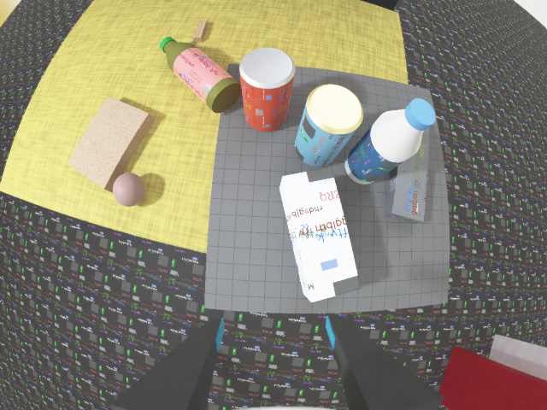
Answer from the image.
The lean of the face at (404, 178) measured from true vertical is 90 degrees.
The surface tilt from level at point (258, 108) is 90 degrees.
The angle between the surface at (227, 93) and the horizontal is 90 degrees.
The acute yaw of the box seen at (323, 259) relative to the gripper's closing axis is 79 degrees.
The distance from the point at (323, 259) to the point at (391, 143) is 5.9 inches.
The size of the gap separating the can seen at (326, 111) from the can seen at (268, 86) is 1.1 inches.
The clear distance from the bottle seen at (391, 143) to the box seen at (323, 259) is 1.7 inches.
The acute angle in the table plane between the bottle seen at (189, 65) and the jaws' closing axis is 48 degrees.
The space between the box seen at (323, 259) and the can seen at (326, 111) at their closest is 0.8 inches.
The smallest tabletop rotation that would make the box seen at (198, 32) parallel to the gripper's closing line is 84 degrees.
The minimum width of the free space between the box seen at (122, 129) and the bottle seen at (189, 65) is 2.9 inches.
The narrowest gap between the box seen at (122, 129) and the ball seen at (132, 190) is 0.6 inches.
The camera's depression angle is 80 degrees.
